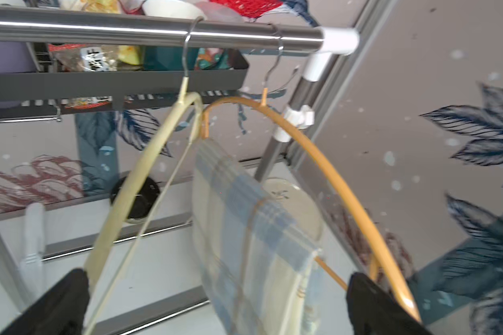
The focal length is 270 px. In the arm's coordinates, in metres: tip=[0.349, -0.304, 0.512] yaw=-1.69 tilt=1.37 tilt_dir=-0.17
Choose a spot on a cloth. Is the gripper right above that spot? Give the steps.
Cloth: pixel (255, 250)
Going straight down, the gripper lands: below the image
Gap right in the image ≈ 0.088 m
Gap up in the image ≈ 0.120 m
Image right, in the arm's axes = (cos(yaw), sin(yaw)) = (cos(-1.69), sin(-1.69)) = (-0.119, -0.993)
Image up, in the arm's axes = (-sin(yaw), cos(yaw)) = (0.993, -0.119)
Move = gap right × image right + gap up × image up = 0.088 × (-0.119, -0.993) + 0.120 × (0.993, -0.119) = (0.109, -0.102) m
New position = tip + move = (0.349, -0.304) + (0.109, -0.102) = (0.458, -0.406) m
Distance to move = √(0.109² + (-0.102)²) = 0.149 m
Lined up (within 0.02 m)? 0.149 ≥ 0.02, so no
